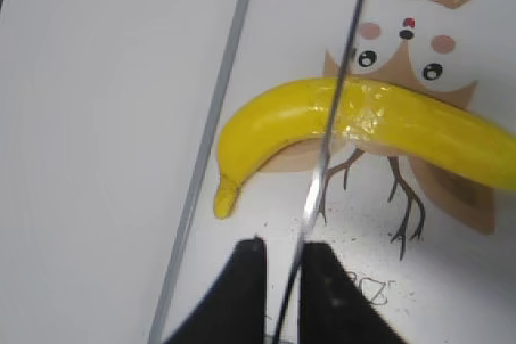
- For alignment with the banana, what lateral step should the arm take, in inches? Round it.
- right 2 inches
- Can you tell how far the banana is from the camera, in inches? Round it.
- 12 inches
